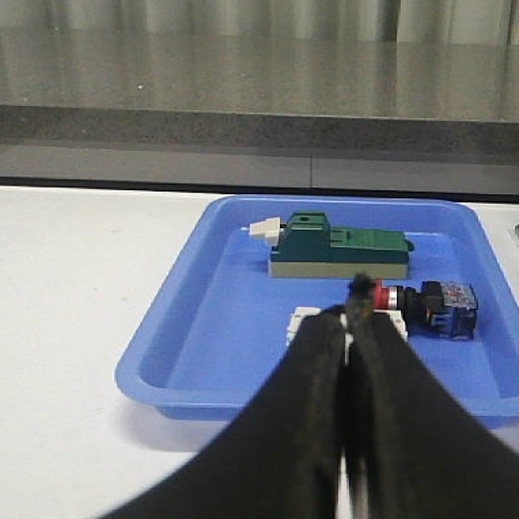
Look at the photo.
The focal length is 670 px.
Where in the image do you see the blue tray, and how far from the camera (in cm)? If it isn't there, say 'skip'.
Answer:
(181, 341), 45 cm
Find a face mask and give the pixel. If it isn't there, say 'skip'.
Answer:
skip
